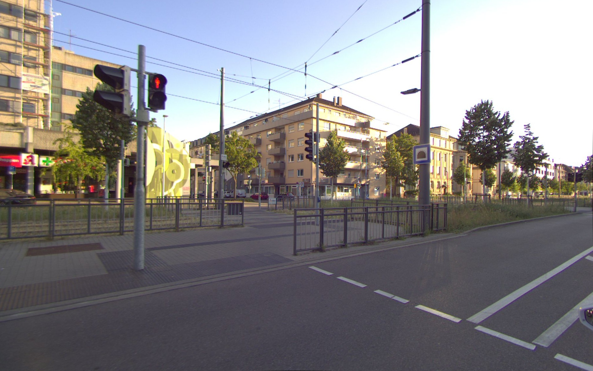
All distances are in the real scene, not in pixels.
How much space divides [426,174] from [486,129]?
66.3 meters

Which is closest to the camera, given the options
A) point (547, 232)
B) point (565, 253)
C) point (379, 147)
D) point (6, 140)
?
point (565, 253)

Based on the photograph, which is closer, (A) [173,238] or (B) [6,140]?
(A) [173,238]

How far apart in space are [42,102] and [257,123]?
38668mm

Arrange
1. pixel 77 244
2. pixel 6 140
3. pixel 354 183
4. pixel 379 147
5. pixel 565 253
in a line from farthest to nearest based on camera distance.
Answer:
pixel 379 147 > pixel 354 183 > pixel 6 140 > pixel 565 253 > pixel 77 244

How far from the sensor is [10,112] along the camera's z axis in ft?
118

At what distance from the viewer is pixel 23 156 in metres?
26.8

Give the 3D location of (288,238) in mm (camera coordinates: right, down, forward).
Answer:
(-293, 1311, 8187)

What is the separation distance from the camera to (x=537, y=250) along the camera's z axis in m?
7.56

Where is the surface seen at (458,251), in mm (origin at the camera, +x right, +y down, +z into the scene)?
(3811, 1467, 7257)

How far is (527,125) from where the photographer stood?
23.6 meters

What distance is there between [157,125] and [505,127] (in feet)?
108

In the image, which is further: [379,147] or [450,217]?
[379,147]

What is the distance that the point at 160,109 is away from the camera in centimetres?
509

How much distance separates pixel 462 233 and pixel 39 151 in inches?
1624

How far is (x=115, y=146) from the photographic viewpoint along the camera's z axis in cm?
1592

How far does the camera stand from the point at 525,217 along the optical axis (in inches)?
627

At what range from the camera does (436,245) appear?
313 inches

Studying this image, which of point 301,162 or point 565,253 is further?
point 301,162

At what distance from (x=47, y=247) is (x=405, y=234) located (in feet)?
30.1

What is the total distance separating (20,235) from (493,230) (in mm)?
14852

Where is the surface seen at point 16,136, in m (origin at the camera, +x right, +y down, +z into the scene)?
(-24.87, -4.35, 26.83)

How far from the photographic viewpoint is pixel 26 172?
106 feet
